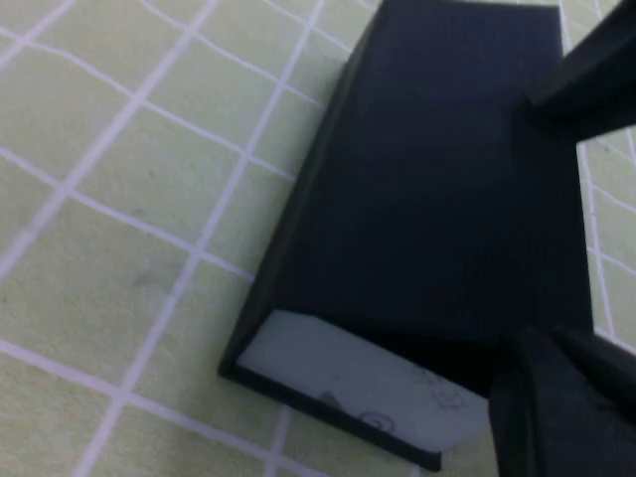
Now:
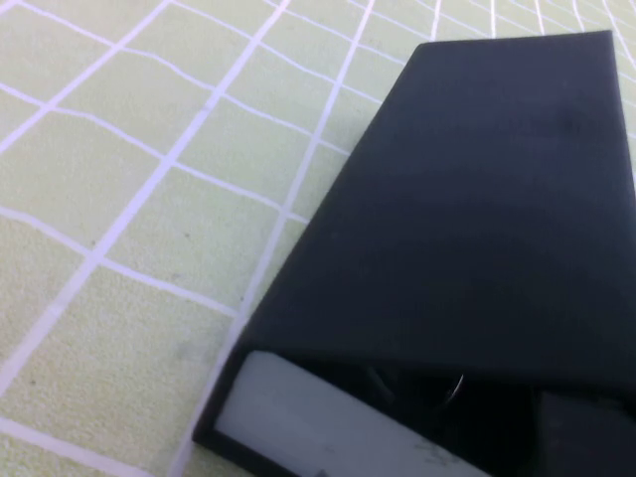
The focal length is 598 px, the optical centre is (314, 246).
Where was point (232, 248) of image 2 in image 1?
[193, 188]
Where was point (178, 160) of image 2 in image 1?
[147, 99]
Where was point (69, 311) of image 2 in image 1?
[39, 238]
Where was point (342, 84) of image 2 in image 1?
[313, 27]
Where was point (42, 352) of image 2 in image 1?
[14, 274]
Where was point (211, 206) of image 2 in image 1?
[176, 146]
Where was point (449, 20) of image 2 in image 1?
out of view
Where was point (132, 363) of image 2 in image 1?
[95, 287]
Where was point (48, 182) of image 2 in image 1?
[21, 116]
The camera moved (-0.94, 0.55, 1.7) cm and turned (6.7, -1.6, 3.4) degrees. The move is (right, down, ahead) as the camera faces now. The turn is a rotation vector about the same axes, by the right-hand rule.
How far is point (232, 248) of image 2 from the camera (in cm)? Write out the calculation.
In image 1: (193, 188)
Lens distortion: small
Corrected for the turn = (193, 188) rotated by (-6.7, 1.6, -3.4) degrees = (210, 265)
Disparity in x = 210 − 232 = -22 px
Pixels from centre = 210 − 314 = -104 px
Depth = (focal length × move right − pixels from centre × move ahead) / disparity = (598 × (-0.94) − (-104) × 1.7) / (-22) = (-562.12 − (-176.8)) / (-22) = -385.32 / (-22) = 17.5 cm
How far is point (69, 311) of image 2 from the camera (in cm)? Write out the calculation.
In image 1: (39, 238)
Lens distortion: small
Corrected for the turn = (39, 238) rotated by (-6.7, 1.6, -3.4) degrees = (59, 324)
Disparity in y = 324 − 311 = 13 px
Pixels from centre = 324 − 246 = 78 px
Depth = (focal length × move down − pixels from centre × move ahead) / disparity = (598 × 0.55 − 78 × 1.7) / 13 = (328.9 − 132.6) / 13 = 196.3 / 13 = 15.1 cm
